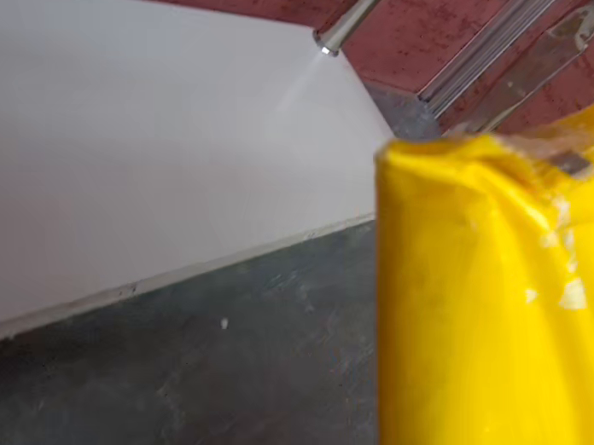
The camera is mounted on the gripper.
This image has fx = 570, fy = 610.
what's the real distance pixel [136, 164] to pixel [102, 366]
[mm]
~115 mm

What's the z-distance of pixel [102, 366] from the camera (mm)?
~390 mm

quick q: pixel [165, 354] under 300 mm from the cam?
no

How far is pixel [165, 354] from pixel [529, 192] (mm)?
~365 mm

